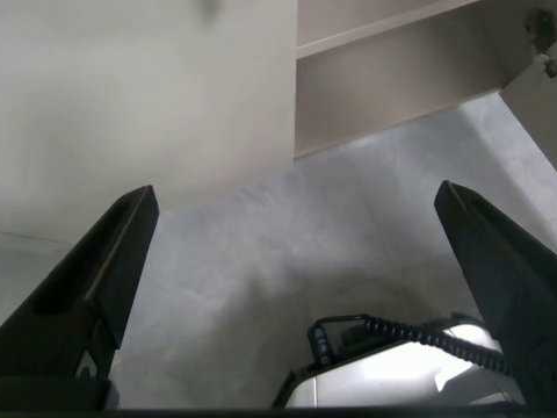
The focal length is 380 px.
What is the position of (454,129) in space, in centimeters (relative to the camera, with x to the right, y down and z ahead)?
(35.9, -16.2, 78.0)

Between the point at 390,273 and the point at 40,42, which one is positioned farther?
the point at 390,273

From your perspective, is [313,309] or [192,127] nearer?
[192,127]

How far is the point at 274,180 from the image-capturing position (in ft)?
2.49

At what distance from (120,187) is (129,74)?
0.24m

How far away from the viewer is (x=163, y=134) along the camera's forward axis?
37.5 centimetres

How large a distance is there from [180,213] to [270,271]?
0.21 meters

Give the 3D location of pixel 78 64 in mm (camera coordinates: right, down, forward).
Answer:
(-126, -91, 236)

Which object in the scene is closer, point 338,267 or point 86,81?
point 86,81

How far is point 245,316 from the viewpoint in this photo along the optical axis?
2.310ft

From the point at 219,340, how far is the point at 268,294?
12.4 centimetres

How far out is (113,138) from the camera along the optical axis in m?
0.35

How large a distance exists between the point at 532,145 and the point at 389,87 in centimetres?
32.9

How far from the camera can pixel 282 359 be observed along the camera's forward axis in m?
0.69

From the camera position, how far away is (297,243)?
0.73m

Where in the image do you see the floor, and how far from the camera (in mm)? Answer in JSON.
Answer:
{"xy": [247, 221], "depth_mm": 739}

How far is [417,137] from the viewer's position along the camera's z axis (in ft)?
2.55

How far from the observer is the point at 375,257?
2.388 feet
